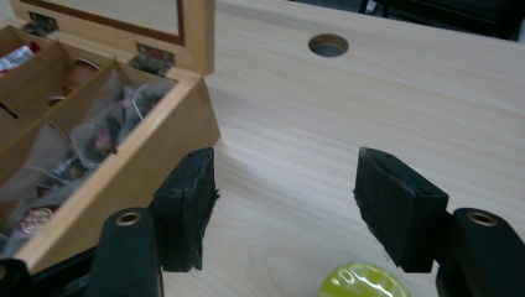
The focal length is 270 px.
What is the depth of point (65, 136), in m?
0.193
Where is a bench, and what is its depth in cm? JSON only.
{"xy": [373, 124], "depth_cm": 25.8}
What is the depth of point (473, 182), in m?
0.217
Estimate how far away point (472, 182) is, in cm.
21.7
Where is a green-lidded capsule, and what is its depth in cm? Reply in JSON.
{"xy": [362, 280], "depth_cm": 15.0}
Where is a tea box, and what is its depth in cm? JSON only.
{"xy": [125, 180], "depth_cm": 16.3}
